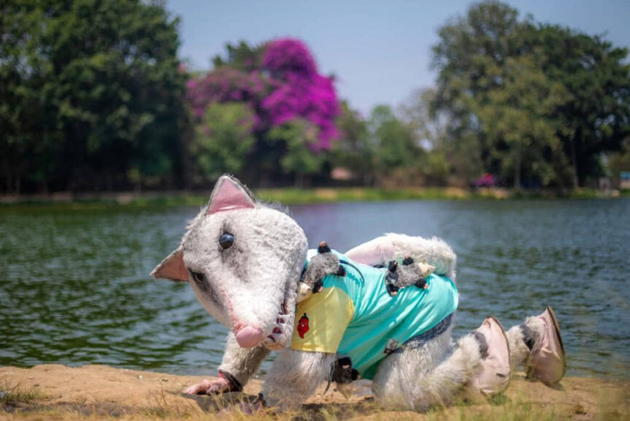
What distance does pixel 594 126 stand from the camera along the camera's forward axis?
9252 mm

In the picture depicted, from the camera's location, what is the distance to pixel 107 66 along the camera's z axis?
3154 cm

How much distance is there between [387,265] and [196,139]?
117ft

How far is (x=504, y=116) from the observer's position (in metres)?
22.7

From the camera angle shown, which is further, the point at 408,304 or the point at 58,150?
the point at 58,150

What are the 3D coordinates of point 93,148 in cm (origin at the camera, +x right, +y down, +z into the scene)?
(-1084, -301, 3242)

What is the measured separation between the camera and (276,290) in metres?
3.70

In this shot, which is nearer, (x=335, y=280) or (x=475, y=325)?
(x=335, y=280)

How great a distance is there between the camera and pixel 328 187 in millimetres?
45417

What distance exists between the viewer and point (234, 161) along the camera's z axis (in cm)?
3777

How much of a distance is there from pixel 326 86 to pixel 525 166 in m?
25.9

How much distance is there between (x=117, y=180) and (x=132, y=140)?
577 centimetres

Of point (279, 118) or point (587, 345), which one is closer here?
point (587, 345)

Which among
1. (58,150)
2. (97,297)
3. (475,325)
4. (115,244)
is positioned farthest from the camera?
(58,150)

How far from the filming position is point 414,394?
410 centimetres

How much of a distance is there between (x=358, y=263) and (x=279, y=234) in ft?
2.43

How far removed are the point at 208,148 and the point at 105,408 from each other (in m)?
34.3

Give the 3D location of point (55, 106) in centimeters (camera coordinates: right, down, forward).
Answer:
(-1196, -478, 3051)

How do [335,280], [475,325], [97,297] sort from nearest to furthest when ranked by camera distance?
[335,280] < [475,325] < [97,297]

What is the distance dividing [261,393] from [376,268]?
1.13 m

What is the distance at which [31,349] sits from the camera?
6.50 meters

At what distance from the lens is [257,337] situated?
352 cm

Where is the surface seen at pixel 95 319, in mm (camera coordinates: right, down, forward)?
(-2621, 1301, 7892)
